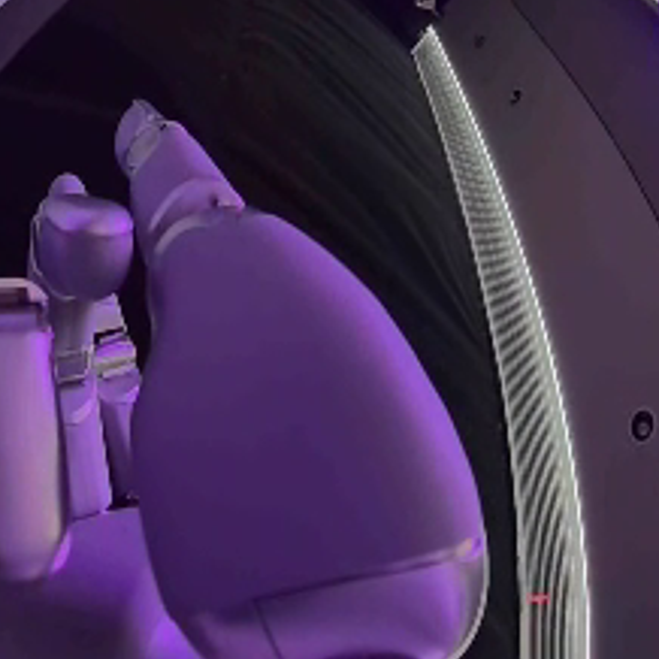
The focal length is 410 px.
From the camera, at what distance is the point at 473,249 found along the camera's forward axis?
6.015 feet

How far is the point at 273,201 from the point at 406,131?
3.850 feet

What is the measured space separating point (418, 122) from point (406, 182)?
66.7cm

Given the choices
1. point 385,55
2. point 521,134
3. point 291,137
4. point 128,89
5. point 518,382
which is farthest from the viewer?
point 385,55

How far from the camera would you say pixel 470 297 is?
1575 mm

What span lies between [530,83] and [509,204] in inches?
23.46

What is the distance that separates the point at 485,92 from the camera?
2.124 metres

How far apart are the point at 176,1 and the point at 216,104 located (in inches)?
14.35

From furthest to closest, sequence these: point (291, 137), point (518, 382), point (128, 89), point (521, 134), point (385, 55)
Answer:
point (385, 55) > point (521, 134) > point (518, 382) > point (291, 137) > point (128, 89)

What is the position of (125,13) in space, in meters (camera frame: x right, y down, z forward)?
(-0.466, -0.636, 0.794)

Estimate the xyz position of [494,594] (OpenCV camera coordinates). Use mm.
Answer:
(473, 554, 1032)

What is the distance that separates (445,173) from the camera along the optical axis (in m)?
2.017

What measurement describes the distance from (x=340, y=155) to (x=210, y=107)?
491 millimetres

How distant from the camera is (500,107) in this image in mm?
2010

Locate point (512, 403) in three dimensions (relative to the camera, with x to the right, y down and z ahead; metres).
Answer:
(0.645, 0.209, 1.417)

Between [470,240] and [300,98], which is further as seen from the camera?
[470,240]

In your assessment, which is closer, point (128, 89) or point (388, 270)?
point (128, 89)

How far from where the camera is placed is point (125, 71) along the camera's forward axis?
2.361 ft

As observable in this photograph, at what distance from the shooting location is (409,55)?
108.50 inches

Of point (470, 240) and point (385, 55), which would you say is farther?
point (385, 55)

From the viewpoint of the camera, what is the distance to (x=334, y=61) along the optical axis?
5.265ft

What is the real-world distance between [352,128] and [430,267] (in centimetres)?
47.5

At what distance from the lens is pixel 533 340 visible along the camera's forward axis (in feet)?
4.861
